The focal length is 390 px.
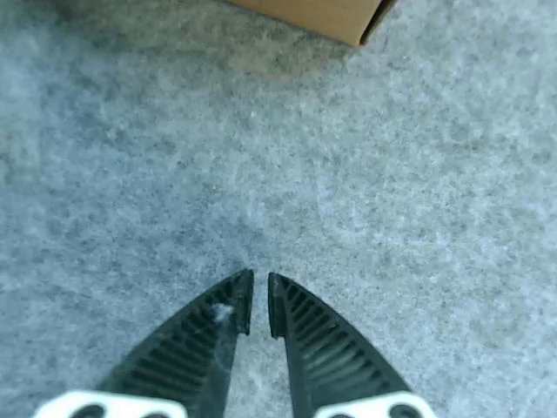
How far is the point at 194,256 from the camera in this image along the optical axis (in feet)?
0.430

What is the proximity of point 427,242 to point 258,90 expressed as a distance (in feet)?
0.266

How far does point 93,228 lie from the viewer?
128 mm

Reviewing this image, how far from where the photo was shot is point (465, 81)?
14.8 centimetres

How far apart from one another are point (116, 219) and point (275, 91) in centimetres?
7.0

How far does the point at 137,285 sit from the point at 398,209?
0.304 ft

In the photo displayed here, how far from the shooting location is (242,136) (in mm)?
137

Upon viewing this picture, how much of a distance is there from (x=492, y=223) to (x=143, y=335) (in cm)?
12.8

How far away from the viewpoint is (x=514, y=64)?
0.151 m

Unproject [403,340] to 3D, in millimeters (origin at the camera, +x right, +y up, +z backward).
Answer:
(40, -46, -137)

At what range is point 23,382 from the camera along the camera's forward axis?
12.1 cm

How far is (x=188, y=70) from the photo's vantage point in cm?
13.7

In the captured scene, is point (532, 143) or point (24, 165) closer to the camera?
point (24, 165)

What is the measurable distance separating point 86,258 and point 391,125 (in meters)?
0.114

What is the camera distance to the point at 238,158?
136 millimetres

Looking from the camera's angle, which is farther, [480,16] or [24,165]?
[480,16]

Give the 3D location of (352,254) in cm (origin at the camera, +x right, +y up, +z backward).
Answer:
(2.2, -1.6, -13.7)

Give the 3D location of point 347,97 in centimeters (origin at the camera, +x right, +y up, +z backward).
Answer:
(2.1, 4.1, -14.2)

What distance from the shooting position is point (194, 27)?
0.457 feet

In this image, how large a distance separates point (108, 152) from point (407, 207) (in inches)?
4.14
